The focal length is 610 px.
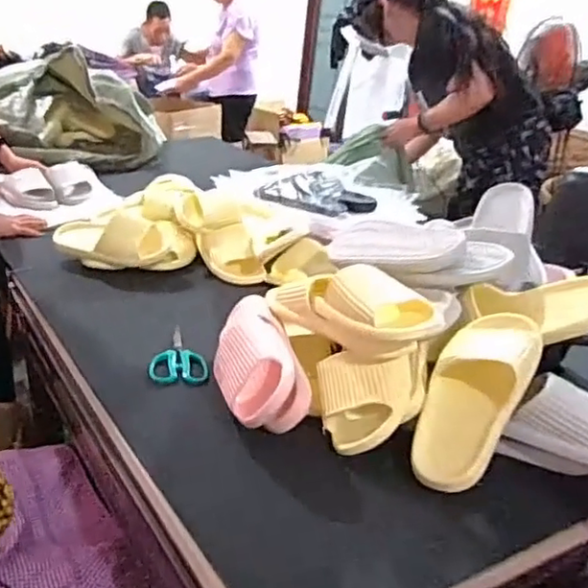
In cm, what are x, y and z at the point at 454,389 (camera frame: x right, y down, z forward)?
(17.6, 11.9, 75.7)

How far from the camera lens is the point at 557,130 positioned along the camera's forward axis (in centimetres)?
217.4

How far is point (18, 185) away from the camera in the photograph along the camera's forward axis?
57.00 inches

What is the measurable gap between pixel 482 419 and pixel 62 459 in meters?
0.68

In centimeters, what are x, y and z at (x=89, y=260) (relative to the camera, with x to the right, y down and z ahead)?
(-40.6, -6.1, 113.4)

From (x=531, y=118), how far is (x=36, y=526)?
188.8cm

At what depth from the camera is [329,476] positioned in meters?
0.72

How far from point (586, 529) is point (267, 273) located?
69.4 centimetres

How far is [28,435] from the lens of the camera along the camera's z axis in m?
1.25

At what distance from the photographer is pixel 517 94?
6.815 ft

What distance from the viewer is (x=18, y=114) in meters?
1.78

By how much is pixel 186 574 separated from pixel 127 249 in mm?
690

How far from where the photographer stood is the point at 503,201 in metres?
1.20

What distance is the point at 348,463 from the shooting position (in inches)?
29.15

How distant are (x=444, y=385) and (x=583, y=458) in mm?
161

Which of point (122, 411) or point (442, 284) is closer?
point (122, 411)

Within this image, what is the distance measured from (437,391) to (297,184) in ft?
2.81

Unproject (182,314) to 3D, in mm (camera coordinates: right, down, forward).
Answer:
(-196, 38, 997)

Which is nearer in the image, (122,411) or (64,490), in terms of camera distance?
(122,411)

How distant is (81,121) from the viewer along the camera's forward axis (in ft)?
6.53

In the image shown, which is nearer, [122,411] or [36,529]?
[122,411]
